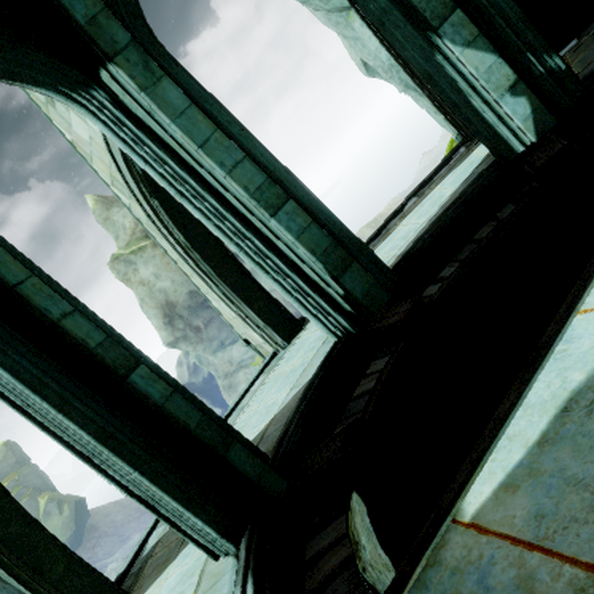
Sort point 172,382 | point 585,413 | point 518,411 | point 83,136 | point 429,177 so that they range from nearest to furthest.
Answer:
point 585,413 < point 518,411 < point 172,382 < point 83,136 < point 429,177

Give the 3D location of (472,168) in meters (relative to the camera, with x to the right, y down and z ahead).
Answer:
(2.91, -2.07, 8.90)

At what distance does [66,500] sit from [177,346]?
29.0 meters

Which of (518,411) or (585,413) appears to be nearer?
(585,413)

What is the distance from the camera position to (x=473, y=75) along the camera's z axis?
7155 mm

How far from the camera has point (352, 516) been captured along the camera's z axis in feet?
14.5

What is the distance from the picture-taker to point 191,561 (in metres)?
5.43

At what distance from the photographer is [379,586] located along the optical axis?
134 inches

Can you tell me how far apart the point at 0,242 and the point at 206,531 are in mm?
3478

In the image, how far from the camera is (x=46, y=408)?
4353 mm

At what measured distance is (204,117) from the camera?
681 cm

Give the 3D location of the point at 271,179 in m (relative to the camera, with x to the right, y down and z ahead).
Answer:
(-0.35, -1.50, 7.03)

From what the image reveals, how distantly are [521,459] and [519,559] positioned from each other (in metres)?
0.63

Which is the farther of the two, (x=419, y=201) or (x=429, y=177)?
(x=429, y=177)

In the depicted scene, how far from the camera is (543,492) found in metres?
2.42

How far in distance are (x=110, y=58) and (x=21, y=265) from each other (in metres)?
3.04

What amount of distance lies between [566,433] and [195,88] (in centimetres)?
625

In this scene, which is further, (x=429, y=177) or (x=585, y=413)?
(x=429, y=177)

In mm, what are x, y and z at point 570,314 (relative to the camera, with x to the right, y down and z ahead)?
(1994, 155, 3761)

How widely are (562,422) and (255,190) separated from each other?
5015 millimetres

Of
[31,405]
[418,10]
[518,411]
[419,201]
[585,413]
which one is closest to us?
[585,413]

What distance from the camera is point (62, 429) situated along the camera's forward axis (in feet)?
14.8

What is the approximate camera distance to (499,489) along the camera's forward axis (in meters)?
2.67
